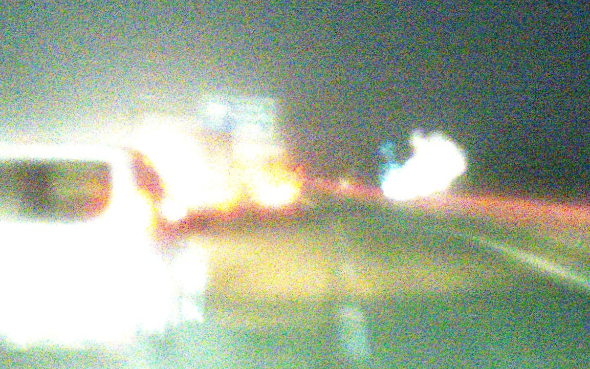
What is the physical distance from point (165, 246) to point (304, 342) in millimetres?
3405

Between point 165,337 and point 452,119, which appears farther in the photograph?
point 452,119

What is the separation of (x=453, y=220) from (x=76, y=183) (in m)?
66.8

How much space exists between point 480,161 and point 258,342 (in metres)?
62.3

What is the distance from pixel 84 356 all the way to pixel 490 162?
66979mm

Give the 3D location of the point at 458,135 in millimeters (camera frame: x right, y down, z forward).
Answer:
(7575, -2289, 77587)

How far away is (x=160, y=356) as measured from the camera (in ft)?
37.1

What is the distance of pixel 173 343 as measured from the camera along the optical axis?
11.5 m

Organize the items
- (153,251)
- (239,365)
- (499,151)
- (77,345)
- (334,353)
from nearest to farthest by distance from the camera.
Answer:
1. (77,345)
2. (153,251)
3. (239,365)
4. (334,353)
5. (499,151)

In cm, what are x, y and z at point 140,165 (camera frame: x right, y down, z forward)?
(-114, -14, 1238)

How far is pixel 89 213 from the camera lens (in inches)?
446

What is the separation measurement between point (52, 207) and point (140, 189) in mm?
847

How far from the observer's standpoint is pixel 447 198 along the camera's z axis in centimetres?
7769

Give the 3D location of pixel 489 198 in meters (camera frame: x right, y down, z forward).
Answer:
(9.02, 0.64, 77.42)

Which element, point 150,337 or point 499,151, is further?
point 499,151

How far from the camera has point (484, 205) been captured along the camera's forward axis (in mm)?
77599

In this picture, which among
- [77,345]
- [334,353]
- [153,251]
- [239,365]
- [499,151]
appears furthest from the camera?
[499,151]

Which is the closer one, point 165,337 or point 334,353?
point 165,337

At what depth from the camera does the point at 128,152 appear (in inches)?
479

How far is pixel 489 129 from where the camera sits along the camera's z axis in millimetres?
77609

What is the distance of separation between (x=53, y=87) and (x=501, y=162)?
20.9m

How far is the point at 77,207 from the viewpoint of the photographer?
11.4m

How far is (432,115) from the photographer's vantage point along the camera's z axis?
77706 mm
